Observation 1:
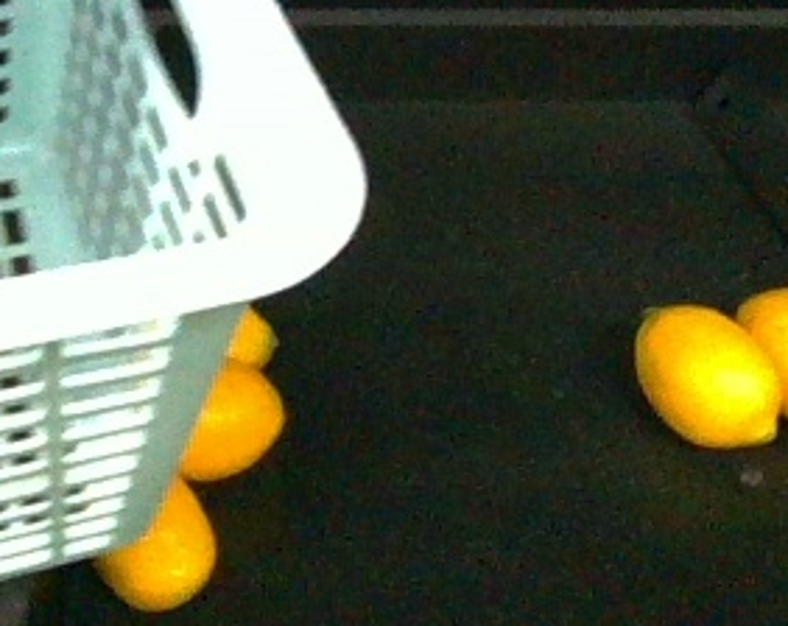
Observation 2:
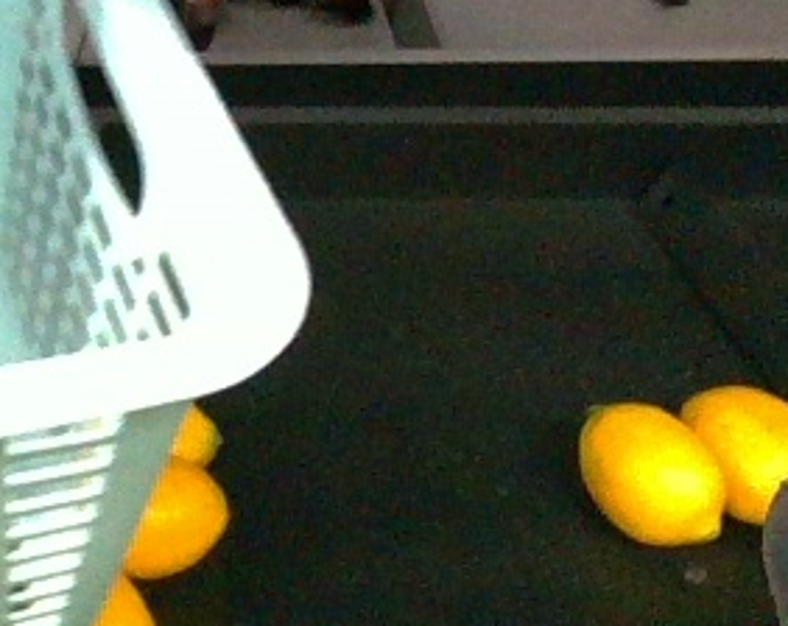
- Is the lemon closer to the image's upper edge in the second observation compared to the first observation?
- No.
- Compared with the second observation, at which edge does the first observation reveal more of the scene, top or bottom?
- Bottom.
